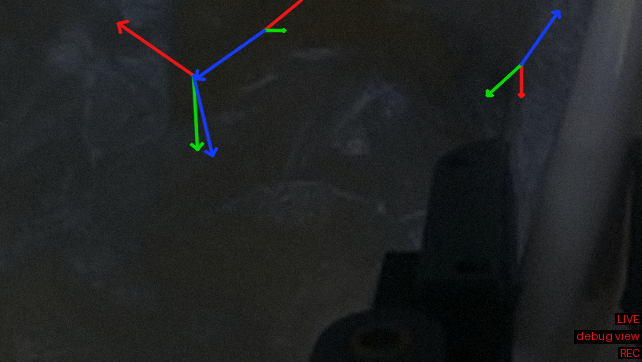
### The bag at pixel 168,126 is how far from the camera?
0.211 meters

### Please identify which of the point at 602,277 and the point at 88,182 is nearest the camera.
the point at 602,277

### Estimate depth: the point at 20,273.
0.204 meters

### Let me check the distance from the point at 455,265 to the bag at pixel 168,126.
0.142 meters

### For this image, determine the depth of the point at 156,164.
0.211 meters

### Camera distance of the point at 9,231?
0.204 meters

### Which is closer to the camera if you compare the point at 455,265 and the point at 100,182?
the point at 455,265

